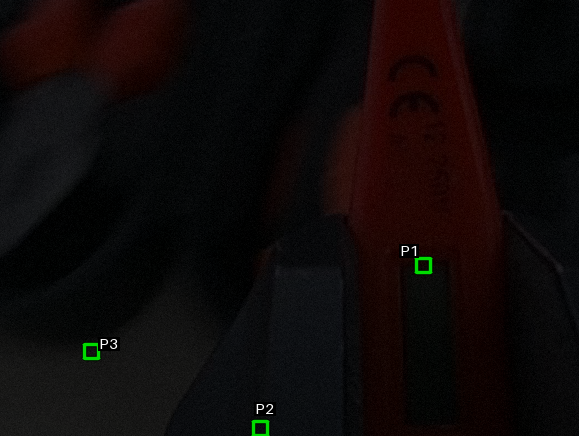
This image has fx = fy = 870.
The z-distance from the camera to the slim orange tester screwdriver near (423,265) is 8.8 cm.
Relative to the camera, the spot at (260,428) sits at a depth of 6.3 cm.
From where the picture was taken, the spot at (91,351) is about 20.0 cm away.
